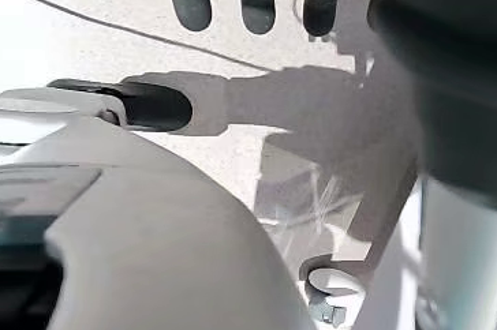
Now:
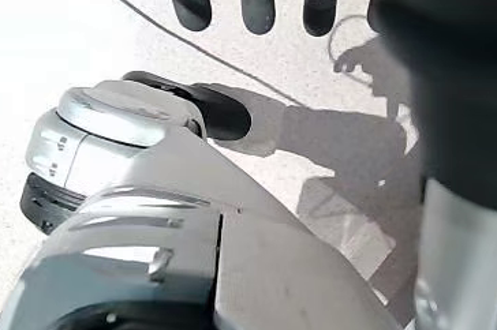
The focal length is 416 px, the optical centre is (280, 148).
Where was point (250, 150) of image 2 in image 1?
[195, 132]
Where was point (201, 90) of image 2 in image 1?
[132, 85]
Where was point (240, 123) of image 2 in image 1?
[181, 107]
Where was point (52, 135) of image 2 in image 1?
out of view
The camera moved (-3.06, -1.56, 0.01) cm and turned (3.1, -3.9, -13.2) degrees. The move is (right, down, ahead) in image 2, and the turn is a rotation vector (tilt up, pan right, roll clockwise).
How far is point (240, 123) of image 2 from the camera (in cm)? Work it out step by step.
Match in image 1: (181, 107)
Lens distortion: small
With the camera's turn undone = (181, 107) rotated by (-3.1, 3.9, 13.2) degrees = (220, 112)
Shift in x = 220 - 240 = -20 px
Pixels from centre = 220 - 280 = -60 px
Depth = (focal length · move right - pixels from centre · move ahead) / shift = (416 · (-3.06) - (-60) · 0.01) / (-20) = (-1272.96 - (-0.6)) / (-20) = -1272.36 / (-20) = 63.6 cm
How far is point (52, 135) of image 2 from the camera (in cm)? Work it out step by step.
Match in image 1: out of view, so can't triangulate
Depth ≈ 22.7 cm
